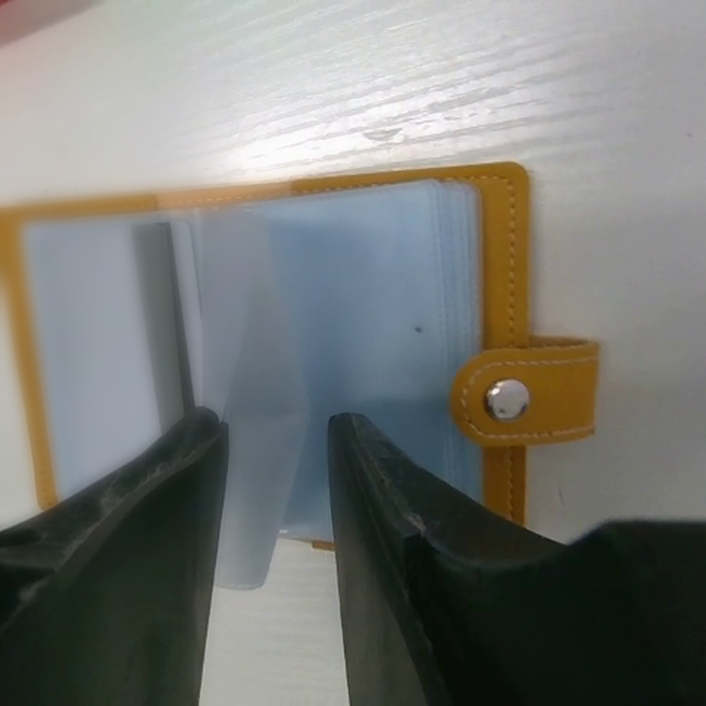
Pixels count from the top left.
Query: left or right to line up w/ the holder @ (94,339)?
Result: left
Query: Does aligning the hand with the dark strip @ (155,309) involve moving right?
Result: no
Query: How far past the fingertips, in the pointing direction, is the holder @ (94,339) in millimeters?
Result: 51 mm
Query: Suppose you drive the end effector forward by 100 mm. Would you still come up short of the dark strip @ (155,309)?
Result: no
